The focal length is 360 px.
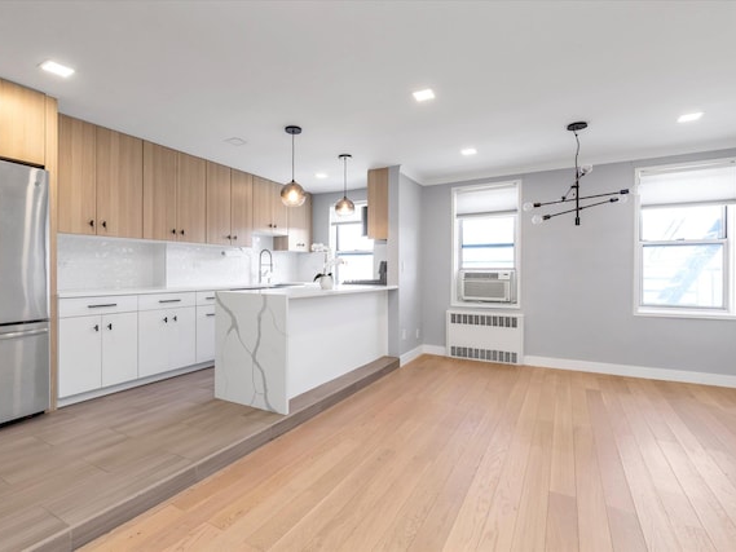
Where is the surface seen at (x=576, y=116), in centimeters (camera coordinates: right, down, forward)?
(193, -148, 347)

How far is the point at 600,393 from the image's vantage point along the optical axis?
398 cm

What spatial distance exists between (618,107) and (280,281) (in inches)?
202

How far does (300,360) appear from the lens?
11.2 ft

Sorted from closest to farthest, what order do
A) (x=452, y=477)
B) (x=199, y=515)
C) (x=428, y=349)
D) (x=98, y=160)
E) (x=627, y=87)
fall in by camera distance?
1. (x=199, y=515)
2. (x=452, y=477)
3. (x=627, y=87)
4. (x=98, y=160)
5. (x=428, y=349)

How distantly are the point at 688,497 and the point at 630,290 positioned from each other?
3.00 meters

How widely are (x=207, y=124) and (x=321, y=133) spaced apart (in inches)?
44.2

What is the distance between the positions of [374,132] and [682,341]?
4.29m

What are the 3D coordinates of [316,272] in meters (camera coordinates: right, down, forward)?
(-0.96, -0.07, 6.63)

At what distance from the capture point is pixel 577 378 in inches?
179

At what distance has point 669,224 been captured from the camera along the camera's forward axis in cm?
455

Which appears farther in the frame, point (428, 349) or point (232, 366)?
point (428, 349)

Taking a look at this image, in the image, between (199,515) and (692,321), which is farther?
(692,321)

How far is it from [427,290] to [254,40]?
13.8ft

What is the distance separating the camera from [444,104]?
3.17m

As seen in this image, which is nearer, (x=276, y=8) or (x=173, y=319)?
(x=276, y=8)

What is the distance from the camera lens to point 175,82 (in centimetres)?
273

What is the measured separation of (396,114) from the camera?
11.0ft

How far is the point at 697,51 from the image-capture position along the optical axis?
2453 mm

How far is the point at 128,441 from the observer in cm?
248

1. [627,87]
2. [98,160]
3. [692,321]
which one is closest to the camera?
[627,87]

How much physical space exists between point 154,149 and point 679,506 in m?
5.26

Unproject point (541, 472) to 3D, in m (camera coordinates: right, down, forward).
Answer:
(1.12, 1.27, 2.41)
